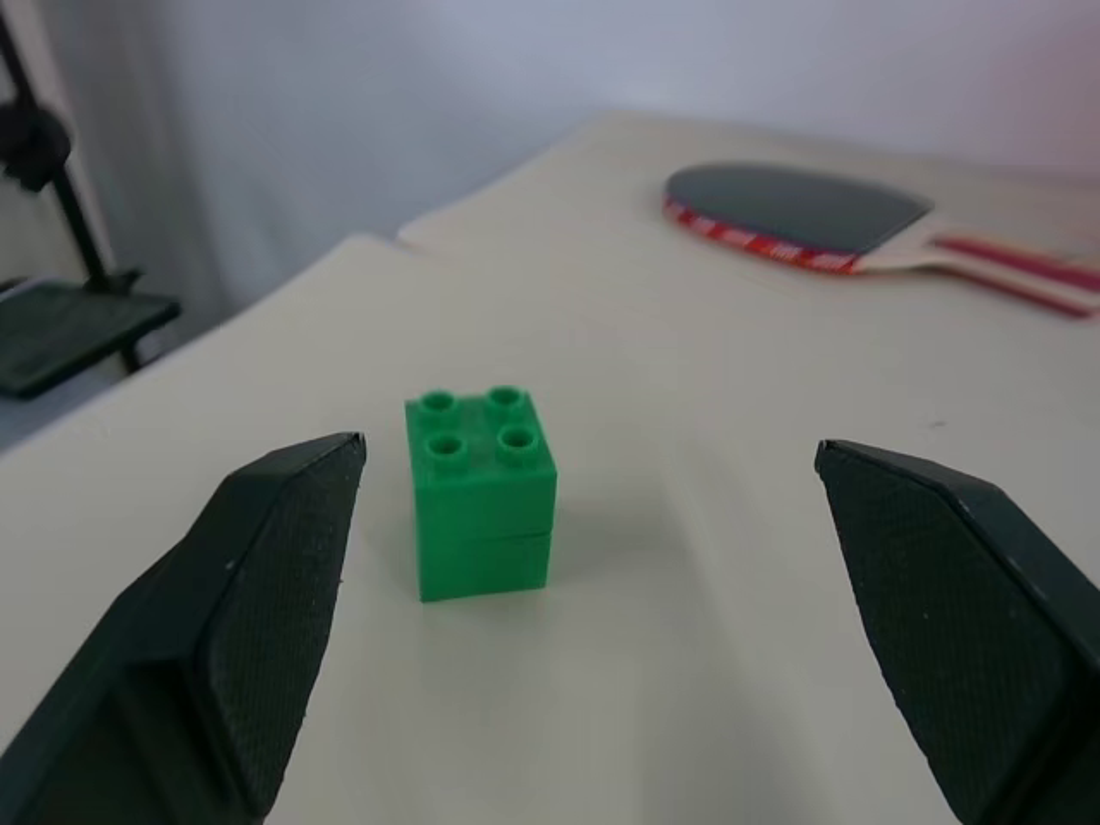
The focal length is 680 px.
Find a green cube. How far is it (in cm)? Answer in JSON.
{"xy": [483, 492], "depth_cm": 13.8}
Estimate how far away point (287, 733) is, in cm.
7.3
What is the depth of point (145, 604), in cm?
6.0
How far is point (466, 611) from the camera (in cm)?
14.9
